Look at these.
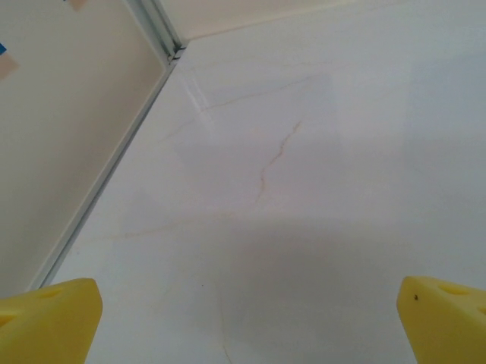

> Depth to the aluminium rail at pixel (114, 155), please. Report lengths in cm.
Around 40.6 centimeters.
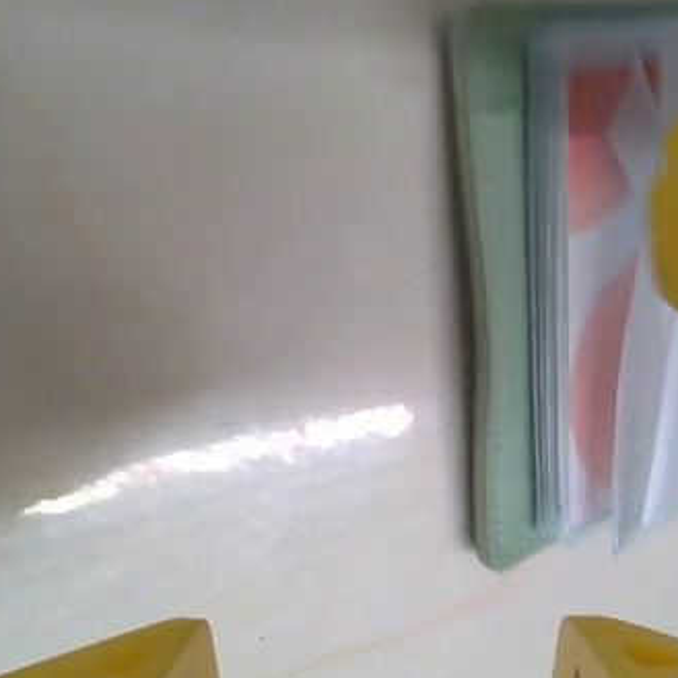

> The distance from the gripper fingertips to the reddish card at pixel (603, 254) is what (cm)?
Around 9.2 centimeters.
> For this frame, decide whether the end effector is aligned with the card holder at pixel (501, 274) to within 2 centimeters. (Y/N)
N.
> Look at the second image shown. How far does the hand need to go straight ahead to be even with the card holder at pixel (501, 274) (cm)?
Around 6.8 centimeters.
